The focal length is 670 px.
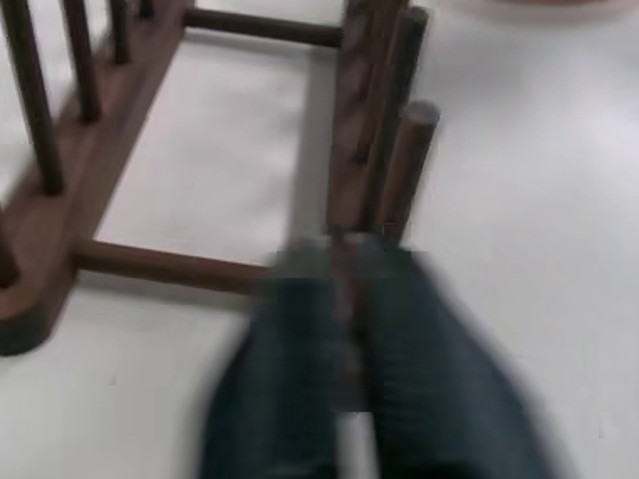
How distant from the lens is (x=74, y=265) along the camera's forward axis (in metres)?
0.208

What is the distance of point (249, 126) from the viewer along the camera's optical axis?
0.274 metres

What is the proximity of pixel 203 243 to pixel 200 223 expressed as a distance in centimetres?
1.0

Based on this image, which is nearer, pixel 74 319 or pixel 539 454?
pixel 539 454

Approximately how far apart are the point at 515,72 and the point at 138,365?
228 mm

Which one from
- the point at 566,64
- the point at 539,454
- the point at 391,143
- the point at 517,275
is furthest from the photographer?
the point at 566,64

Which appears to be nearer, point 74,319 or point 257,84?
point 74,319

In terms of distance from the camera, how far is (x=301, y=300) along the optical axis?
0.259 feet

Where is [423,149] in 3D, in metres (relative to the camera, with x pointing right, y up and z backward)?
(0.023, 0.020, -0.148)

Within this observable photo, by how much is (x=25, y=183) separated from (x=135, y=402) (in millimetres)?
83

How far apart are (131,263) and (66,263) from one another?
0.020m

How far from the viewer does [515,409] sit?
0.232 ft

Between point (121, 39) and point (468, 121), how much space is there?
15.0 cm

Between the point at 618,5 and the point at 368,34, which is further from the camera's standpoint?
the point at 618,5

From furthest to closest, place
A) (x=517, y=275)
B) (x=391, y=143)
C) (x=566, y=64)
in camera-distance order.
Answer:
(x=566, y=64) → (x=517, y=275) → (x=391, y=143)

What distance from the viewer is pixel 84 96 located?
9.02 inches

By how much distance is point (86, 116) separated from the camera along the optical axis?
0.763 ft

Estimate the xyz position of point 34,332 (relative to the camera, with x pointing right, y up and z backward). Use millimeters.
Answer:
(-83, -27, -189)

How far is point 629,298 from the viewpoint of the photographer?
0.765 feet

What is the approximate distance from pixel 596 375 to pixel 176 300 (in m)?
0.132

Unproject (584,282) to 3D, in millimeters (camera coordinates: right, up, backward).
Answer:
(91, -15, -236)

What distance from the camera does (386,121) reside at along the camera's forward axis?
0.543 feet

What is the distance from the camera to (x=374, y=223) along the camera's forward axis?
0.580ft
